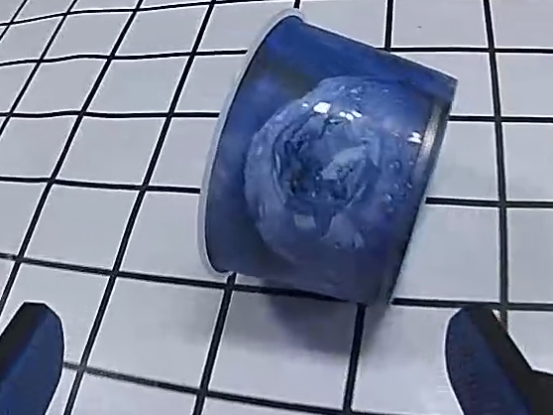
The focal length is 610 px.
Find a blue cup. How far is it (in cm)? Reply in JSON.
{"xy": [331, 131], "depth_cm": 14.3}
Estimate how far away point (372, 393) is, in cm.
16.9
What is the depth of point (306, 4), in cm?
29.0
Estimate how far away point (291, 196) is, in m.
0.145
